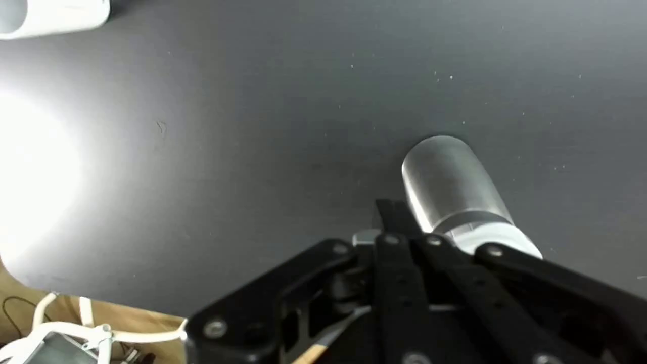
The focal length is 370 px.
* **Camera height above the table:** 483 millimetres
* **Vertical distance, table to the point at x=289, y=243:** 0 millimetres
